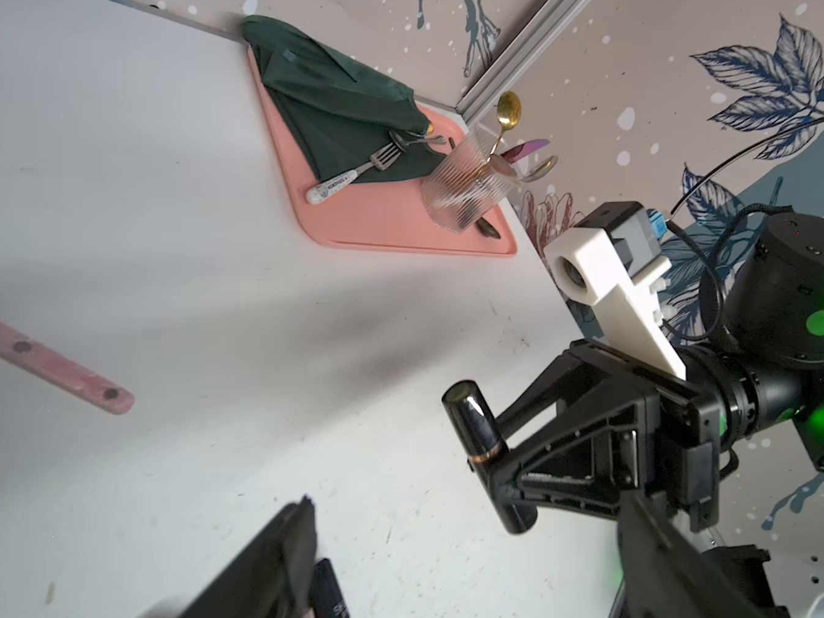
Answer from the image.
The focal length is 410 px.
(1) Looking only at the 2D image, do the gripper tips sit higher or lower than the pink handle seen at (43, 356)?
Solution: In the 2D image, the gripper tips appear lower than the pink handle seen at (43, 356).
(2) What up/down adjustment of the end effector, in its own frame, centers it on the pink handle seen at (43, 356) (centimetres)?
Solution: Shift 4.5 cm down.
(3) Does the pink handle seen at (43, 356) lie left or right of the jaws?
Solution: I'm going with left.
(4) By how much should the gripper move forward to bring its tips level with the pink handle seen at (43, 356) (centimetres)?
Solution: 11.9 cm ahead.
